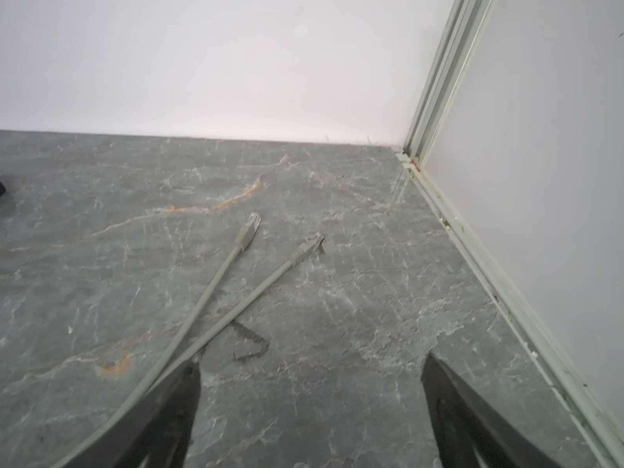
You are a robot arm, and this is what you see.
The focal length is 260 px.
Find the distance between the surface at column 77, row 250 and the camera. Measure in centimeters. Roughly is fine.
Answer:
It's about 23 cm away.
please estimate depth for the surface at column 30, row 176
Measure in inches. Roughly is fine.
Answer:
I'd say 11 in.
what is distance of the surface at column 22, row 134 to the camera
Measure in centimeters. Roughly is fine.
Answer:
About 34 cm.
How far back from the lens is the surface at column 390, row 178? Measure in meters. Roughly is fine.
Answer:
That's 0.37 m.
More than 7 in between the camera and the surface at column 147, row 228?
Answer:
yes
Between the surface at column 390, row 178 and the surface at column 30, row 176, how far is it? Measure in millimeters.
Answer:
About 433 mm apart.
